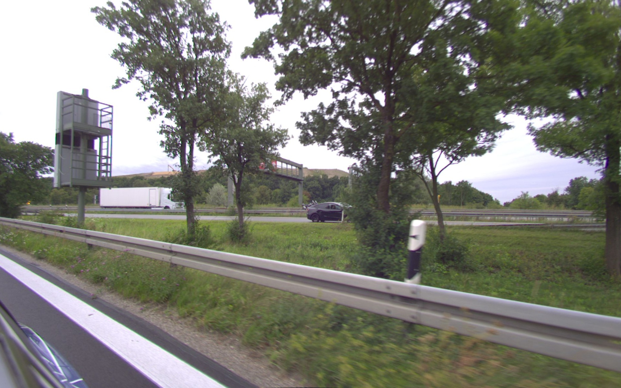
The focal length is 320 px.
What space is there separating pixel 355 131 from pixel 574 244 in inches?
617

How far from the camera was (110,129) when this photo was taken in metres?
13.0

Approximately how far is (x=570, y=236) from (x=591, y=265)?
4.02 m

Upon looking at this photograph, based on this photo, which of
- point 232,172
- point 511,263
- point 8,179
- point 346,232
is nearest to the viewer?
point 511,263

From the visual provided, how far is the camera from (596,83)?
15.7 ft

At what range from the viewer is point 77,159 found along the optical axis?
1289 cm

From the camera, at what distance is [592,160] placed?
15.6m

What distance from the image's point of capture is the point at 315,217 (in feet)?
84.6

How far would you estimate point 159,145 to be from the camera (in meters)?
10.9

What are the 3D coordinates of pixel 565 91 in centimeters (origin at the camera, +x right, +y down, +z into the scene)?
(370, -141, 460)

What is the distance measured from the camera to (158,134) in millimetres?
11538

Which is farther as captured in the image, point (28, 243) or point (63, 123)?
point (63, 123)

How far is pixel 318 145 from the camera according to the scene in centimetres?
766

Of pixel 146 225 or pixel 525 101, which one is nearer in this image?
pixel 525 101

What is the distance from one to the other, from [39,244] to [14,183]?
88.6 ft

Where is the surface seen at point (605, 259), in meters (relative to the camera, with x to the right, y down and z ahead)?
(12.46, 2.68, 13.40)

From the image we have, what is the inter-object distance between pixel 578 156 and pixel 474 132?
9.32 metres

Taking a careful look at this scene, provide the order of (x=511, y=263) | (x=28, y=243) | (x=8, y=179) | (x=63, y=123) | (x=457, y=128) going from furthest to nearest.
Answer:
(x=8, y=179) > (x=511, y=263) > (x=63, y=123) > (x=28, y=243) > (x=457, y=128)

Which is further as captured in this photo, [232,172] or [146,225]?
[146,225]

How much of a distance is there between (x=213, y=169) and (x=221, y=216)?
2032cm

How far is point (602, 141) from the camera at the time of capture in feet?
40.7

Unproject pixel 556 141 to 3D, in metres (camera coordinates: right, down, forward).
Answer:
(9.64, -1.93, 12.41)

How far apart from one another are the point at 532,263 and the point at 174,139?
15660 millimetres
